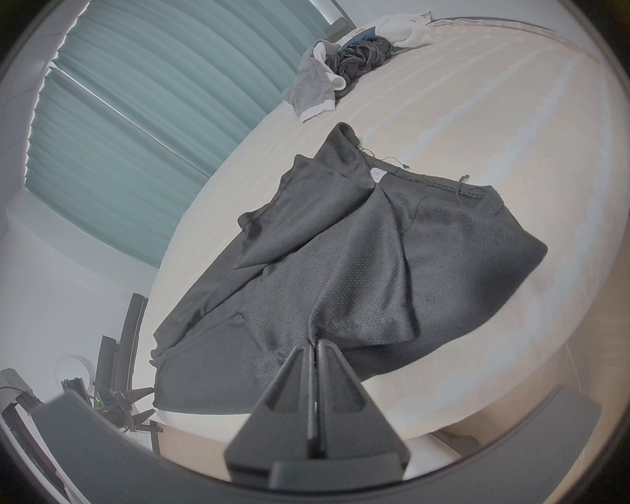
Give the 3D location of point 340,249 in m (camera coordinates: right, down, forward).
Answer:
(0.017, -0.002, 0.120)

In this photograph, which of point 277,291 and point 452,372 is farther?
point 277,291

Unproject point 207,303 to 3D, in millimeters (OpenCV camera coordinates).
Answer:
(-153, 74, 224)

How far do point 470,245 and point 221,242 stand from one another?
358 millimetres

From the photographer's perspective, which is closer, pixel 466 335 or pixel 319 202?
pixel 466 335

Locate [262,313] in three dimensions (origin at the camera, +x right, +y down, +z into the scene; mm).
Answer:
(-40, 48, 130)

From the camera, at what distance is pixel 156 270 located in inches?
76.80

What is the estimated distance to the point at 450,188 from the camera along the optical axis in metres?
0.098

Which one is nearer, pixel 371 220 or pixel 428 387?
pixel 428 387

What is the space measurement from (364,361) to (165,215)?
90.09 inches

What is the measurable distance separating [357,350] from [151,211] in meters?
2.329

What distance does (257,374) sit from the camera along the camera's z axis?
119mm

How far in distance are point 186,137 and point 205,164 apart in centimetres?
30.7

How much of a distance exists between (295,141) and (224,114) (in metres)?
1.411

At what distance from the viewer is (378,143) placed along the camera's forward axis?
0.563 feet

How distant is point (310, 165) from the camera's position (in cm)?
19.4

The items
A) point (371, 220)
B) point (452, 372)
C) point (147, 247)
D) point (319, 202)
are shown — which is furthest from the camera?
point (147, 247)

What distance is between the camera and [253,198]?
31.3 centimetres

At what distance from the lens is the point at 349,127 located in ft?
0.590

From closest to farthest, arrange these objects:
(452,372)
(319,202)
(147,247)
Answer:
(452,372) < (319,202) < (147,247)

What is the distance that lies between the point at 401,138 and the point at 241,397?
286 mm

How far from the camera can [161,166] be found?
1221mm

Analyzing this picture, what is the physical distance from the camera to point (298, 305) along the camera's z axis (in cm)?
11.5
